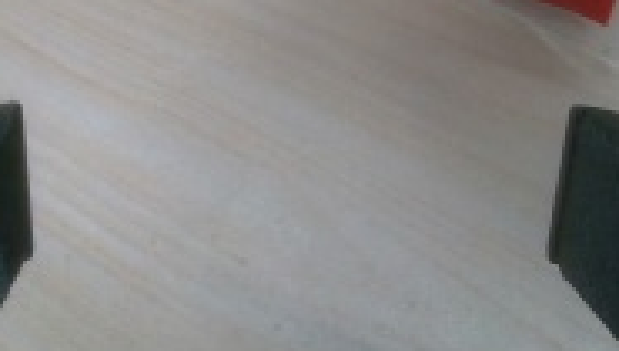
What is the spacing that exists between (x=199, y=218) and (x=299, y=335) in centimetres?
3.3

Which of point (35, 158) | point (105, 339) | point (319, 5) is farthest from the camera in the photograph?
point (319, 5)

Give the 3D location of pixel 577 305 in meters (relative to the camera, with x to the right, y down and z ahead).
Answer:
(0.050, 0.024, 0.148)

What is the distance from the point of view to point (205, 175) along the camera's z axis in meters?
0.162

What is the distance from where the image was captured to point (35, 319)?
147 mm

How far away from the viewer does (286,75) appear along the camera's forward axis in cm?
17.6

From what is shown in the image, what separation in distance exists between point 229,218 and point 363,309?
0.033m

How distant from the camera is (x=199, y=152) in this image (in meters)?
0.165

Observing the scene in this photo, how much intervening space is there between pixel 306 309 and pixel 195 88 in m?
0.060

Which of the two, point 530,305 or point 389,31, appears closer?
point 530,305

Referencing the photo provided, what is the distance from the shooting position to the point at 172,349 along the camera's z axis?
0.472 ft

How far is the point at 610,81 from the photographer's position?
173 mm

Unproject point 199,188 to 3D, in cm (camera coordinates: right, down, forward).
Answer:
(-2.5, 0.3, 16.1)

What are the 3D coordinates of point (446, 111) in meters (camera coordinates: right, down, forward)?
(0.031, -0.015, 0.170)

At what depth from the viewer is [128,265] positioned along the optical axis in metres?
0.152

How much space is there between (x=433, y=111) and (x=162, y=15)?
7.4 centimetres

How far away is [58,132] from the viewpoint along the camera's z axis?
0.168 m

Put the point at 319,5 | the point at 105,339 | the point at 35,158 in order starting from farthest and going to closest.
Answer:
the point at 319,5 → the point at 35,158 → the point at 105,339

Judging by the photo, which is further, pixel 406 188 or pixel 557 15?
pixel 557 15

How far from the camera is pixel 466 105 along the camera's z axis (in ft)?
0.560

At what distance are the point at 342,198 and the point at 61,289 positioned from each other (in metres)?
0.062

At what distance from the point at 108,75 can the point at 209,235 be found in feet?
0.170
